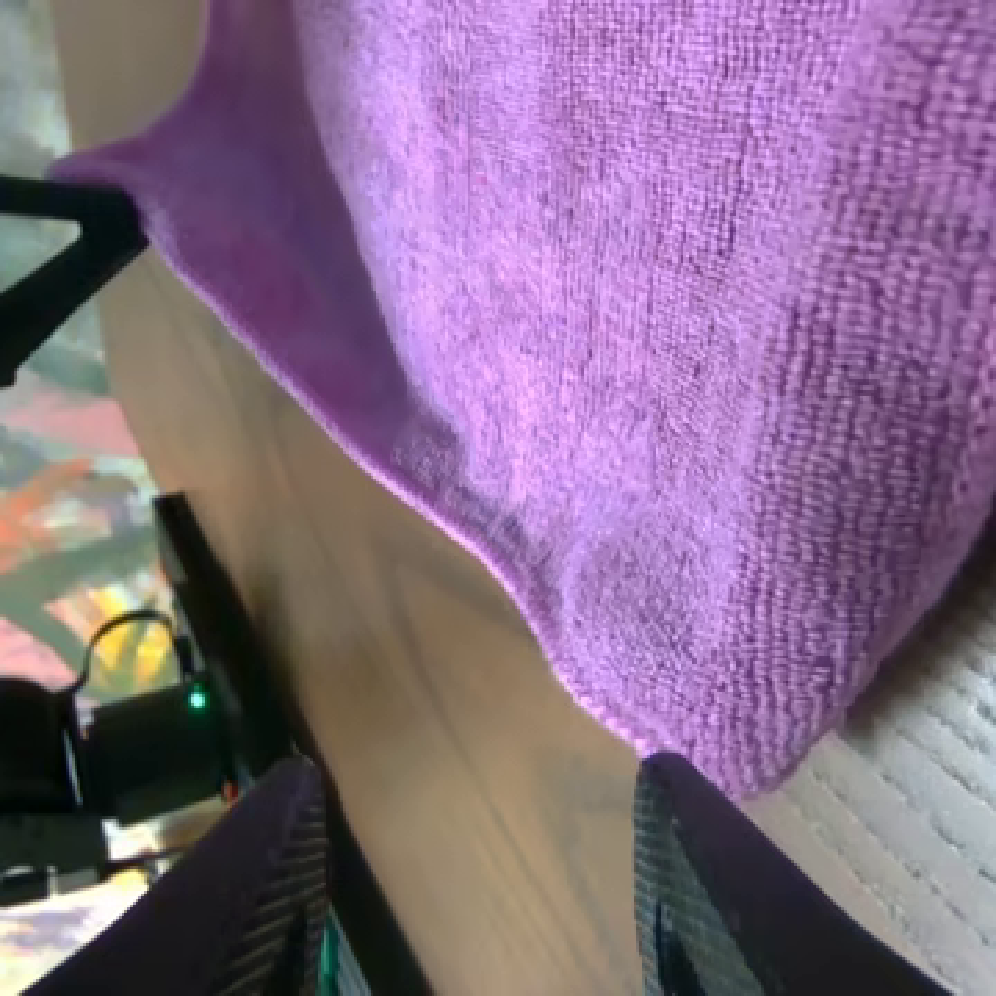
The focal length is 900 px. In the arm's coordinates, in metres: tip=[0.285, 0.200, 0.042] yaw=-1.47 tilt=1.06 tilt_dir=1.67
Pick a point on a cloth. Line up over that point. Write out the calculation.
Cloth: at (726, 726)
Where the gripper would land: (721, 717)
Offset right in the image ≈ 0.000 m
Offset up in the image ≈ -0.001 m
Image right, in the arm's axes = (cos(yaw), sin(yaw)) = (cos(-1.47), sin(-1.47)) = (0.101, -0.995)
Image up, in the arm's axes = (-sin(yaw), cos(yaw)) = (0.995, 0.101)
Move = offset right × image right + offset up × image up = 0.000 × (0.101, -0.995) + (-0.001) × (0.995, 0.101) = (-0.001, 0.000) m
New position = tip + move = (0.285, 0.200) + (-0.001, 0.000) = (0.284, 0.200) m
Distance to move = √((-0.001)² + 0.000²) = 0.001 m
Lined up before the move (within 0.02 m)? 0.001 < 0.02, so yes
